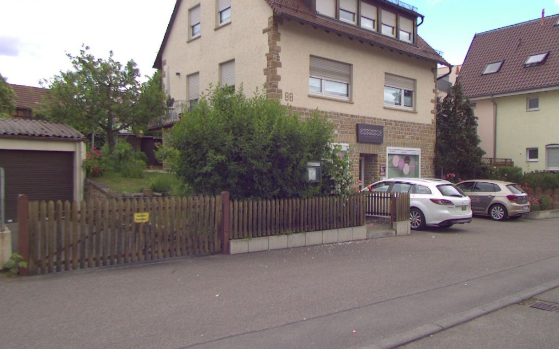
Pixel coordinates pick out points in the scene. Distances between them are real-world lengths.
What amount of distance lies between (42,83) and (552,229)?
58.0ft

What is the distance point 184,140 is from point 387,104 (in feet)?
41.3

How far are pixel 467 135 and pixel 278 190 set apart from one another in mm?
15173

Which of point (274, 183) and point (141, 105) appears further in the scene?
point (141, 105)

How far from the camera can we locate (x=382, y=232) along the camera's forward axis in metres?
11.2

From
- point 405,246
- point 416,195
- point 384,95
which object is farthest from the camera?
point 384,95

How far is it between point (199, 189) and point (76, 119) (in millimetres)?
8982

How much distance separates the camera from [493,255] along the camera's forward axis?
928cm

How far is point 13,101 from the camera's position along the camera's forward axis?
39.4m

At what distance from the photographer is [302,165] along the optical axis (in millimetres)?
9363

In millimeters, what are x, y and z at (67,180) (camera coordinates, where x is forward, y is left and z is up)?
(13909, 6477, -190)

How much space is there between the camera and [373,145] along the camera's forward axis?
61.9 ft

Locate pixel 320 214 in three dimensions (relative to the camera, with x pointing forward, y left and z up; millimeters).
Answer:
(9959, -894, -842)

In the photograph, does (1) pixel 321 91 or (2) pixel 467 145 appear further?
(2) pixel 467 145

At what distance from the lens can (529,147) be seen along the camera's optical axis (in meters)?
28.3

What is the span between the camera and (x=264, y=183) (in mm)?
8978

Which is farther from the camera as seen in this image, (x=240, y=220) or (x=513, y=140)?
(x=513, y=140)

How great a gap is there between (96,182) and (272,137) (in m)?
7.00

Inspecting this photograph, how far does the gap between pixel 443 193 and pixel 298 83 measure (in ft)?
21.1

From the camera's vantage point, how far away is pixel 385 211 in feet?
42.8

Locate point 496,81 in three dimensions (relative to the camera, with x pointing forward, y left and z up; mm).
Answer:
(29822, -14281, 5878)

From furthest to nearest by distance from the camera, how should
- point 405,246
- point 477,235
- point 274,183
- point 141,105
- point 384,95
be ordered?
point 384,95 > point 141,105 > point 477,235 > point 405,246 > point 274,183

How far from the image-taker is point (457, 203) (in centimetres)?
1279
